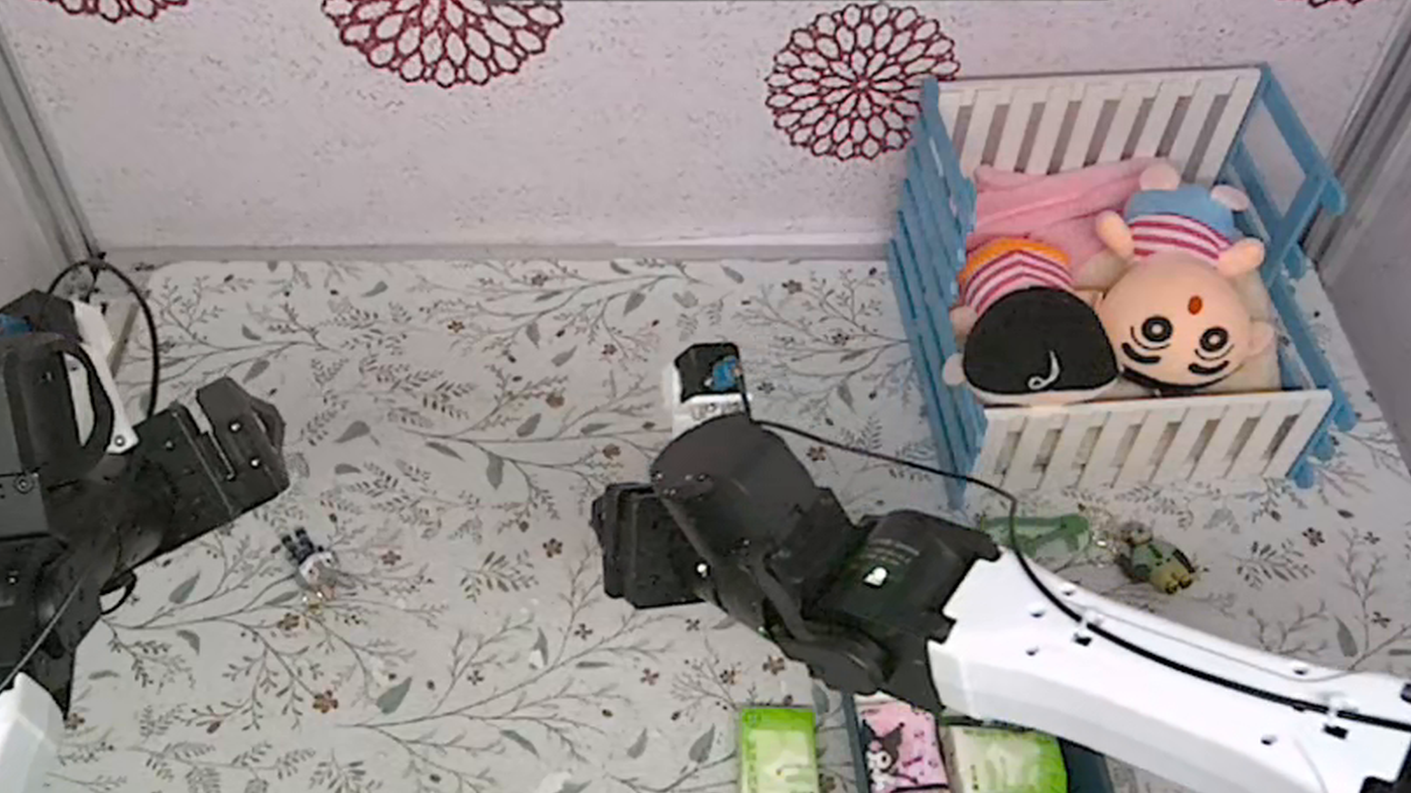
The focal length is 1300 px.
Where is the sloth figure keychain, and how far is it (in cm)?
(1161, 564), 100.9 cm
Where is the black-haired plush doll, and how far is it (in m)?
(1033, 336), 1.016 m
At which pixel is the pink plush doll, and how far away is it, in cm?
(1040, 223), 113.9 cm
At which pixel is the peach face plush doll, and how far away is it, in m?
(1173, 270), 1.042 m
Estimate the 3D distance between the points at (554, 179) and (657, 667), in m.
0.479
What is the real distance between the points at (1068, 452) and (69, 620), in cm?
76.5
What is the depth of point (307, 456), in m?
1.099
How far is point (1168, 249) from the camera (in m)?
1.047
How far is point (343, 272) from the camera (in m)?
1.239
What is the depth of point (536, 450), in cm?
111.2
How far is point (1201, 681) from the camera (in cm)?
50.1
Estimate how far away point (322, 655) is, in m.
0.980
